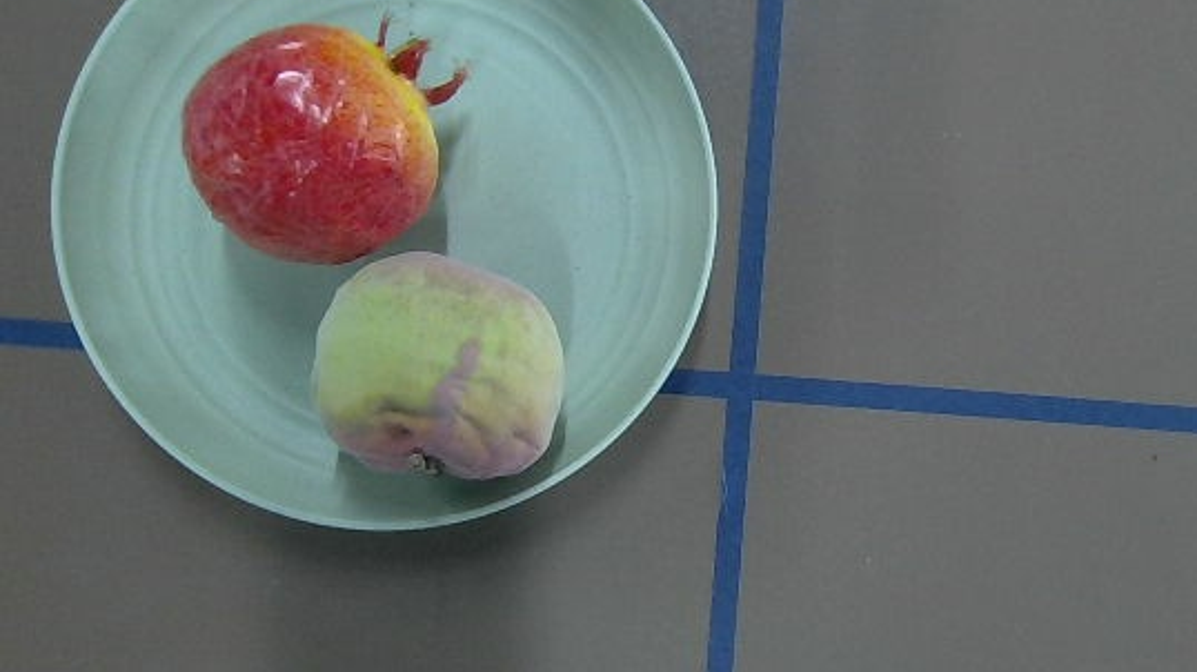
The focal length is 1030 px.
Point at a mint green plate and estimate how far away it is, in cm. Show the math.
Position in the image: (575, 147)
Edges: (54, 205), (715, 205)
Size in pixels = 715 - 54 = 661 px
Real size ≈ 22.8 cm
Distance from the camera = focal length * real size / size in pixels = 1030 * 22.8 / 661 = 35.5 cm
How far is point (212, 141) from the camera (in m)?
0.312
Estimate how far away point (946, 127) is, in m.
0.400
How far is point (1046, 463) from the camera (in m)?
0.395
